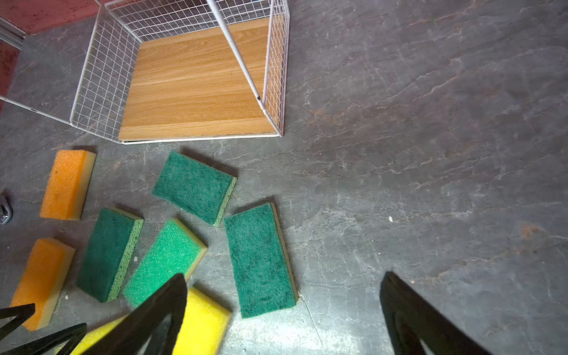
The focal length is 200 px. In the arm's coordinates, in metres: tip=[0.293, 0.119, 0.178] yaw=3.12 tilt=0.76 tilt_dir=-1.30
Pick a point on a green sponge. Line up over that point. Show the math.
Green sponge: pixel (260, 261)
Spot straight below the gripper: (314, 249)
Error right in the picture ≈ -0.065 m
Error up in the picture ≈ -0.012 m
Picture right, in the arm's axes = (cos(yaw), sin(yaw)) = (cos(3.12), sin(3.12)) = (-1.000, 0.022)
Picture up, in the arm's axes = (-sin(yaw), cos(yaw)) = (-0.022, -1.000)
Move = error right * picture right + error up * picture up = -0.065 * (-1.000, 0.022) + (-0.012) * (-0.022, -1.000) = (0.065, 0.011) m
Goal = tip + move = (0.293, 0.119) + (0.065, 0.011) = (0.358, 0.130) m
Length of the move = sqrt(0.065^2 + 0.011^2) = 0.066 m
Lined up before the move (within 0.02 m)? 0.066 >= 0.02, so no
